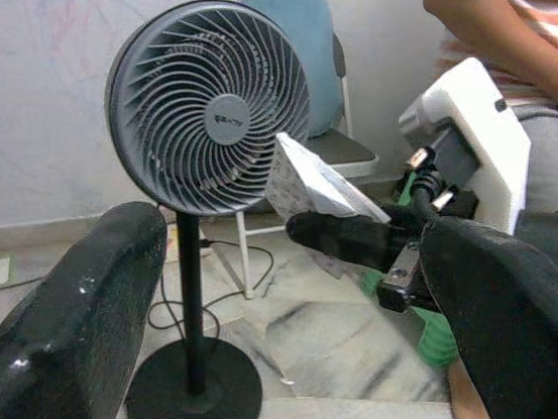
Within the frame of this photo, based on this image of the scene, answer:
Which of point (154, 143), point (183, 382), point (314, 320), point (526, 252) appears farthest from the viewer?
point (314, 320)

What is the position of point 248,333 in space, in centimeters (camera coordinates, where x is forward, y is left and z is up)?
(102.9, 7.7, -31.1)

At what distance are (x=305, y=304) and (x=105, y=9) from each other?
93.0 cm

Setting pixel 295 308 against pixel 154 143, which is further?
pixel 295 308

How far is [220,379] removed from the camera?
2.941ft

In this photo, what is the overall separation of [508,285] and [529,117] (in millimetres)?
797

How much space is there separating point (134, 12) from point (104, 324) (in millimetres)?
1165

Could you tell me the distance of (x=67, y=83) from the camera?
41.44 inches

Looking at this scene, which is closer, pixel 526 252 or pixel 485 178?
pixel 526 252

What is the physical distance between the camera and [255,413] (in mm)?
849

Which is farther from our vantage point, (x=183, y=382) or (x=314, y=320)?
(x=314, y=320)

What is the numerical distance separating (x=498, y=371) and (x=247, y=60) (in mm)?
468

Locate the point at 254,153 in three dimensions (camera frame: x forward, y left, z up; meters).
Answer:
(0.533, 0.032, 0.072)

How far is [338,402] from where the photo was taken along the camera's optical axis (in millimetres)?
909

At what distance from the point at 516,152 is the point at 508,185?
16 millimetres

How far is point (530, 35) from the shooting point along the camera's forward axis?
69.4cm

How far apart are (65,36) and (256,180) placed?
79.1cm

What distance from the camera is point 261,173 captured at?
54.2 cm

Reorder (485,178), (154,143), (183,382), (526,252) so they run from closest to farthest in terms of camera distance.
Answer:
(526,252), (485,178), (154,143), (183,382)

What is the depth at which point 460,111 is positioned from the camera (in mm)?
151

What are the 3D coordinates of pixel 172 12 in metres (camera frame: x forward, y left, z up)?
(0.432, 0.115, 0.211)

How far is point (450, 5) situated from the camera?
0.728 meters

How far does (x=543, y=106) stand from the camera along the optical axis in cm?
73.0
